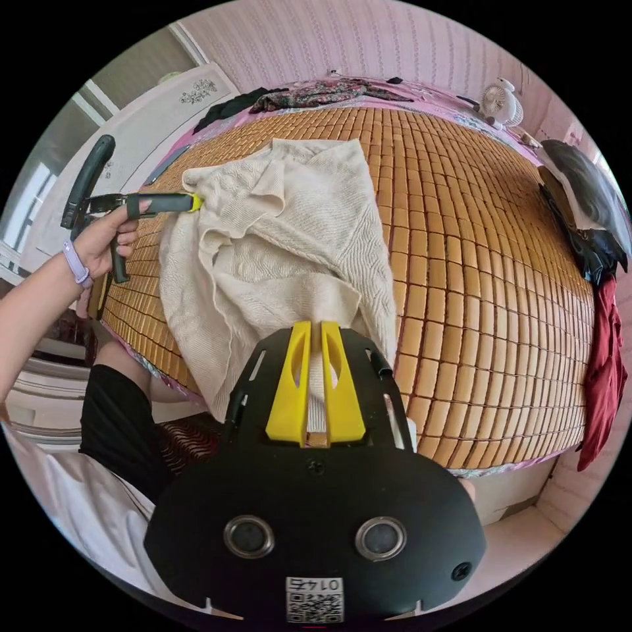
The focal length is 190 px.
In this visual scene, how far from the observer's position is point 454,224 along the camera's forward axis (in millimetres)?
193

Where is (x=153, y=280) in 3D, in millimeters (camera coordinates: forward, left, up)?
(298, 337, 85)

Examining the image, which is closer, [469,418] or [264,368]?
[264,368]

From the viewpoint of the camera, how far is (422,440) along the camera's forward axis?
15.2 cm

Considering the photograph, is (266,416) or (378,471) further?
(266,416)

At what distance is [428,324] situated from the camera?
0.178 m

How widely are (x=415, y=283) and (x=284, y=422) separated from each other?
198 millimetres

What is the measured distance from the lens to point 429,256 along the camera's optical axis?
0.634 ft

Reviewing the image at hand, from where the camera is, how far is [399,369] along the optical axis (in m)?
0.175

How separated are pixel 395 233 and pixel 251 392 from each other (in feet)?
0.780

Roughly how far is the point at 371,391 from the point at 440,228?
0.809ft

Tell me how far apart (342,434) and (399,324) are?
0.156 metres

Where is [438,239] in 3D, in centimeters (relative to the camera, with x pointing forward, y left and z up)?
(19.5, -16.1, 10.4)

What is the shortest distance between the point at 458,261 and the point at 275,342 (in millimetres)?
234

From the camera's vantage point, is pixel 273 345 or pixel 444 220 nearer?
pixel 273 345

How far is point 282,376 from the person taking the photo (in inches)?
3.12

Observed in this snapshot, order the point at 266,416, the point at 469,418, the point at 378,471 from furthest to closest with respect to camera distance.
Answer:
the point at 469,418
the point at 266,416
the point at 378,471

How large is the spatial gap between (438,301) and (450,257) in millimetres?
65

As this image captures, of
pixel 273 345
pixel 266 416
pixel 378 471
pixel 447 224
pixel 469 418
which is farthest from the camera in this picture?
pixel 447 224

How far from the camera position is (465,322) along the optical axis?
0.550ft

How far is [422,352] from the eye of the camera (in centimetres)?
17.4

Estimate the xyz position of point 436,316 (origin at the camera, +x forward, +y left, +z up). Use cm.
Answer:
(17.8, -13.5, 0.4)

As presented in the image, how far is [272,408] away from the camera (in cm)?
6.6
